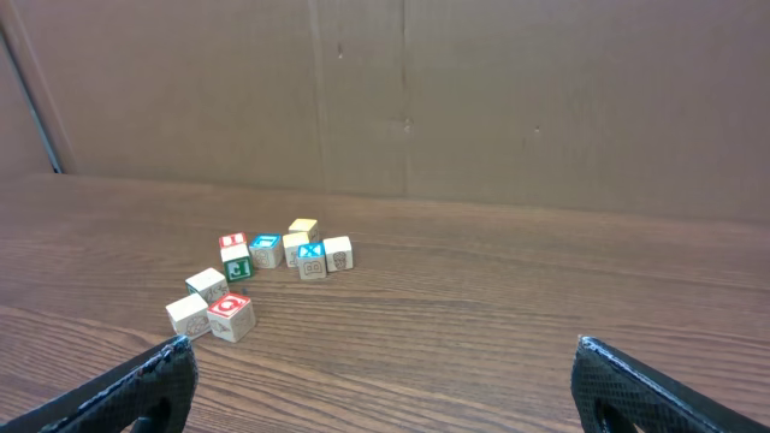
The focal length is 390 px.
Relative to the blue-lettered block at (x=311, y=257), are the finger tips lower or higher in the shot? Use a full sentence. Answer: The finger tips are lower in the shot.
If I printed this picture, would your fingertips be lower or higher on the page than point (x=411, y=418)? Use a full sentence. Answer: The fingertips are higher in the picture.
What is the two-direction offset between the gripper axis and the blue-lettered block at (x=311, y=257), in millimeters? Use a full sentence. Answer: Move the gripper 81 mm to the left and 155 mm down.
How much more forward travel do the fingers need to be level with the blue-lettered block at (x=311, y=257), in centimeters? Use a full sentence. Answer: The blue-lettered block at (x=311, y=257) lies ahead of the gripper tips, along the gripper axis, by 30.6 cm.
